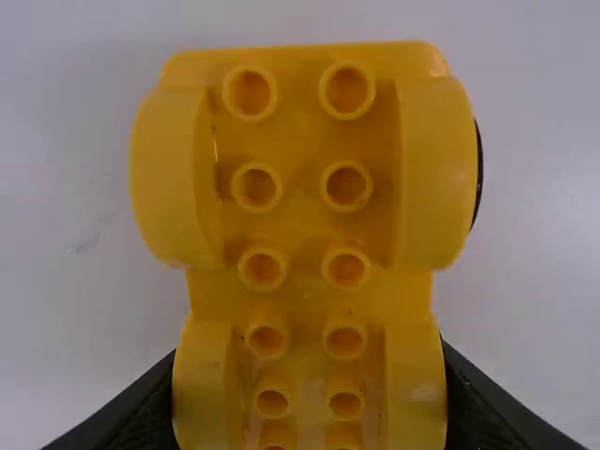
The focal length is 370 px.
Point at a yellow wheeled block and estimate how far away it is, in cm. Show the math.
Location: (305, 226)
Edges: (147, 245), (462, 245)
Size in the image = 462 − 147 = 315 px
True size ≈ 5.6 cm
Distance = focal length × true size / size in the image = 370 × 5.6 / 315 = 6.6 cm
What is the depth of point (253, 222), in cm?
7.2
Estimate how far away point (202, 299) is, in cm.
7.7
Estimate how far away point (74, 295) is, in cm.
12.4
